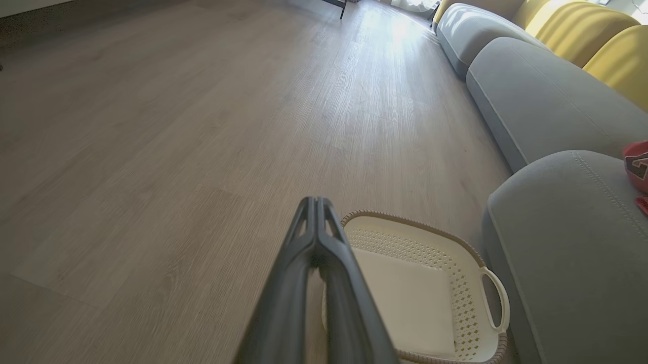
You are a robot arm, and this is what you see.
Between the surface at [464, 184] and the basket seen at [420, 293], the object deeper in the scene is the surface at [464, 184].
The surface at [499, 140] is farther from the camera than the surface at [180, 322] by 693 mm.
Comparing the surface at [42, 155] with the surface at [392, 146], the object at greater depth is the surface at [392, 146].
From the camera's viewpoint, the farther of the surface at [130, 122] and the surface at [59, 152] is the surface at [130, 122].
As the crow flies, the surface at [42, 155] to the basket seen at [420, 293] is 952 mm.
